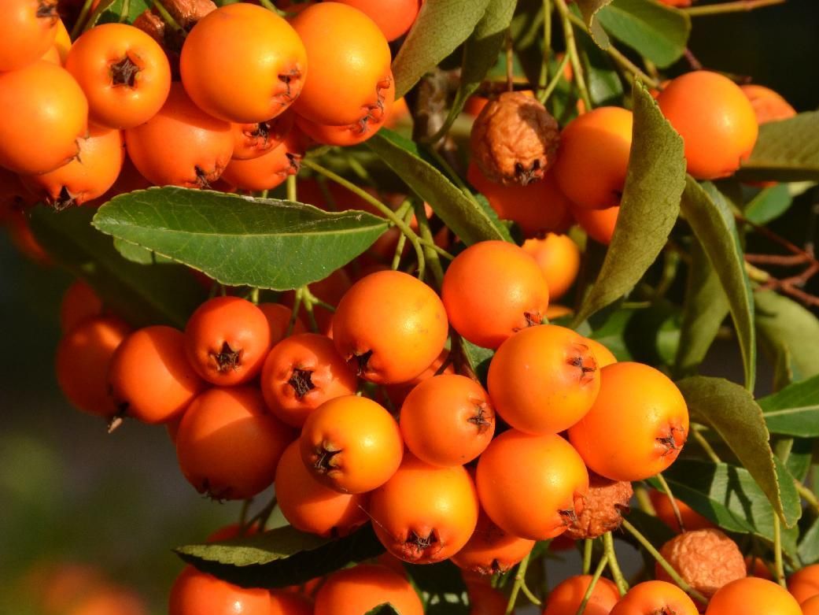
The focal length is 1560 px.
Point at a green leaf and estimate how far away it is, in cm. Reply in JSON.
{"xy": [240, 235], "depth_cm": 10.8}
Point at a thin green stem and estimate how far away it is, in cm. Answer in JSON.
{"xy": [664, 563], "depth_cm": 11.3}
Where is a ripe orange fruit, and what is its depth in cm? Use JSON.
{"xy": [632, 423], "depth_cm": 10.4}
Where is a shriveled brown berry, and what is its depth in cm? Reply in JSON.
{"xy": [703, 560], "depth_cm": 11.5}
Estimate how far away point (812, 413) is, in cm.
12.8
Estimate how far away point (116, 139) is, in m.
0.105
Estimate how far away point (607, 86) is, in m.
0.127
